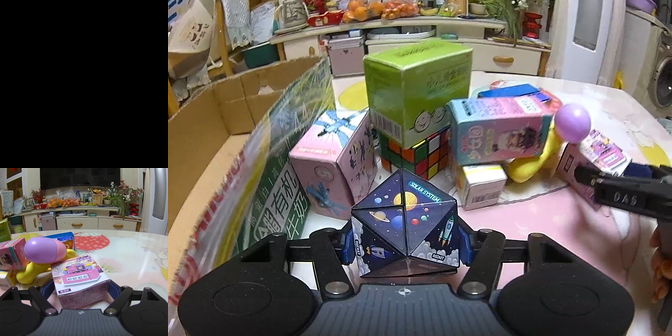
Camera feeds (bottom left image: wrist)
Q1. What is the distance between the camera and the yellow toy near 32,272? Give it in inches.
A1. 6.2 in

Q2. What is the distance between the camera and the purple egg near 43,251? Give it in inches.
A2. 5.2 in

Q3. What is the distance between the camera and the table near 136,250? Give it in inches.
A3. 11.5 in

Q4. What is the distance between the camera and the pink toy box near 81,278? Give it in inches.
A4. 4.4 in

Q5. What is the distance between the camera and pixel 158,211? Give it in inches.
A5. 40.3 in

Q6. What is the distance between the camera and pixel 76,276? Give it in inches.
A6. 4.5 in

